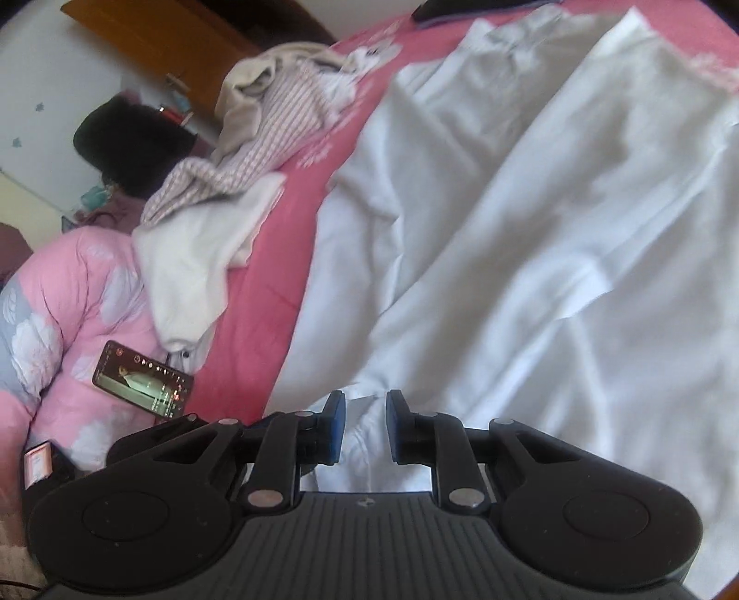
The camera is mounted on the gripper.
By what amount is the point at column 486, row 135 deeper than the point at column 290, row 435, in inches?
about 6.9 in

Estimate the distance between the camera and the point at column 351, row 344. [inches]
about 10.0 in

For this image, is the camera closer to the point at column 221, row 69 or not, when compared with the point at column 129, row 114?
no

In this picture, how far from the camera is the point at column 242, row 291, in inches?
about 15.6 in

How far into the scene is the point at column 366, row 284, counting from the camera, in inches?
about 10.6 in

